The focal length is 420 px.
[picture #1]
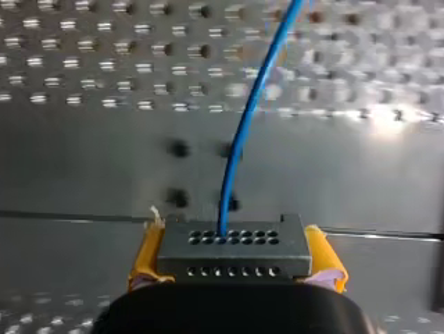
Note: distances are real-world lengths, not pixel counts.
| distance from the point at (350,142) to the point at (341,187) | 2.6 cm |
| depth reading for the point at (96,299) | 26.3 cm |
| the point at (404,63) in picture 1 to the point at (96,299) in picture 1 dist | 22.9 cm |
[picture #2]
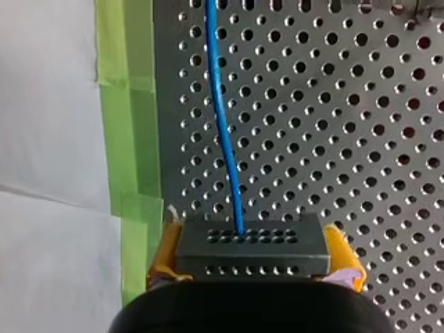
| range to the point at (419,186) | 29.9 cm |
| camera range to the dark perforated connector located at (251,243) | 11.2 cm |
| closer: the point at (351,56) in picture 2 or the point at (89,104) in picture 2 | The point at (351,56) in picture 2 |
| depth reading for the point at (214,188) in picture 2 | 35.2 cm |
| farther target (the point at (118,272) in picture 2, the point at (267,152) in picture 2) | The point at (118,272) in picture 2 |
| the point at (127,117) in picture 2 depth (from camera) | 35.7 cm |
